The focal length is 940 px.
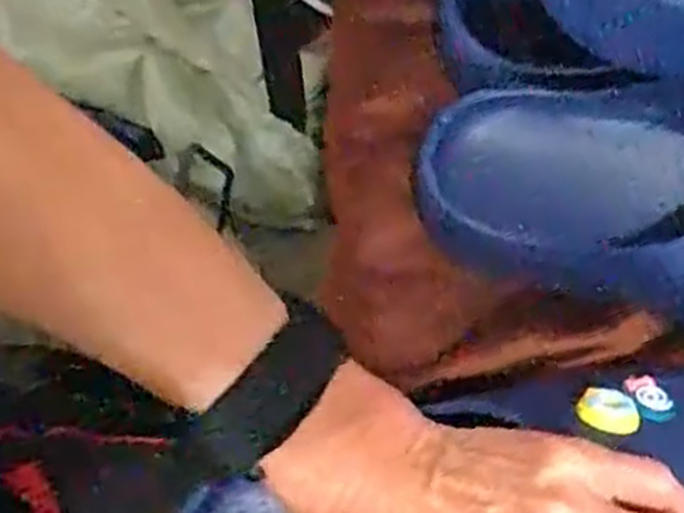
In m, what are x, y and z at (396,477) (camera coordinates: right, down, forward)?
(0.018, 0.073, 0.308)

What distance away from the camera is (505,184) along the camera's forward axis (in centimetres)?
44.8

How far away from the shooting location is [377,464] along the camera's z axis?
0.311 metres

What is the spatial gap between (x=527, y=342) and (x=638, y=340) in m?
0.051

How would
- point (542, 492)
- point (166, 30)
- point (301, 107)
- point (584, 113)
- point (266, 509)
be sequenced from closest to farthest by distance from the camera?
point (542, 492)
point (266, 509)
point (584, 113)
point (301, 107)
point (166, 30)

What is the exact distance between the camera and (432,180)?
447mm

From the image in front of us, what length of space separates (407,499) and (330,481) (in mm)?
26

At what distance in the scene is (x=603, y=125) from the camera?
1.419ft

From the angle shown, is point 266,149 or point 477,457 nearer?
point 477,457

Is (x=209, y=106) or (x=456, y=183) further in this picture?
(x=209, y=106)

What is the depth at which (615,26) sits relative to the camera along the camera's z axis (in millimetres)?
415

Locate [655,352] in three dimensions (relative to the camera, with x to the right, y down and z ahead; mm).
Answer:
(143, 44, 414)

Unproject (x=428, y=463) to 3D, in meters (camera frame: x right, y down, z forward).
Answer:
(0.029, 0.069, 0.309)

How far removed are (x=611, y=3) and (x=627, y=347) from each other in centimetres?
15.6

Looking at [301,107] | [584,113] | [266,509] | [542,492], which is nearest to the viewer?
[542,492]

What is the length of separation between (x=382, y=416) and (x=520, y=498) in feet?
0.179

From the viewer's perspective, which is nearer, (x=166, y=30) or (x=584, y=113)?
(x=584, y=113)

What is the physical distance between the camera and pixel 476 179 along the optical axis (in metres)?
0.448

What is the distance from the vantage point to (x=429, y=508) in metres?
0.301

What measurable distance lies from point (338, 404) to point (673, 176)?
0.708 feet

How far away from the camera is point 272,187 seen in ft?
3.216

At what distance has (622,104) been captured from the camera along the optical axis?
42.8cm

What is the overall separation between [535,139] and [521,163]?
0.013m
